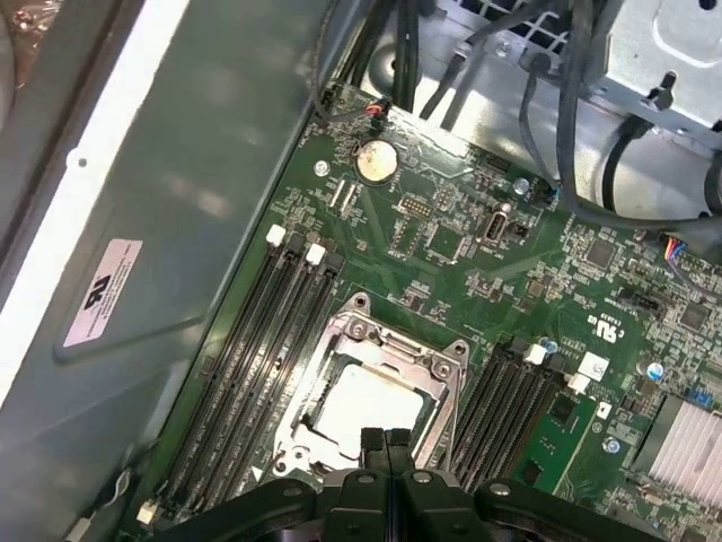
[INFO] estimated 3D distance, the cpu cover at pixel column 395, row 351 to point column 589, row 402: 9.0 centimeters.
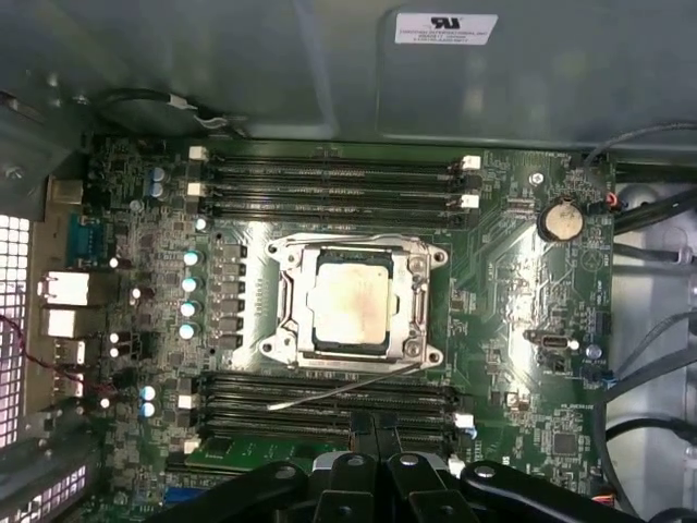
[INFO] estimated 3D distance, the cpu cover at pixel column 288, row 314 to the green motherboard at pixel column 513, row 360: 12.8 centimeters.
